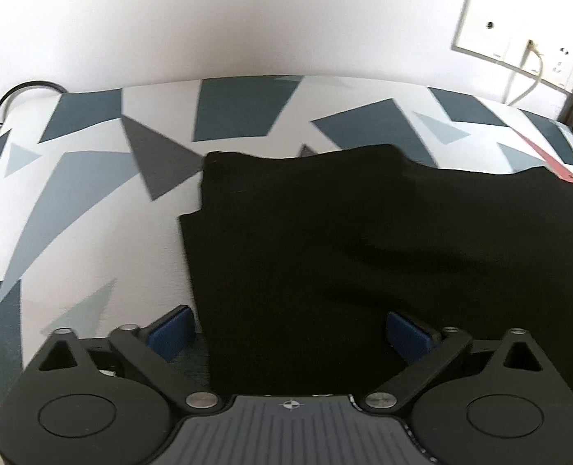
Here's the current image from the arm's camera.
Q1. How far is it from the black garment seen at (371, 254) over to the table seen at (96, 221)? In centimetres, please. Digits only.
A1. 17.5

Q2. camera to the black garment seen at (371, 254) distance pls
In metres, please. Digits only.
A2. 0.162

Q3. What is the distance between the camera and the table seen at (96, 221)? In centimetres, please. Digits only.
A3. 17.8

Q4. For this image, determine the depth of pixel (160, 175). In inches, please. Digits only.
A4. 8.0

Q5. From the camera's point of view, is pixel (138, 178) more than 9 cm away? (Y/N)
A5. Y

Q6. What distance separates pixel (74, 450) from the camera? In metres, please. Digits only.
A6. 0.036

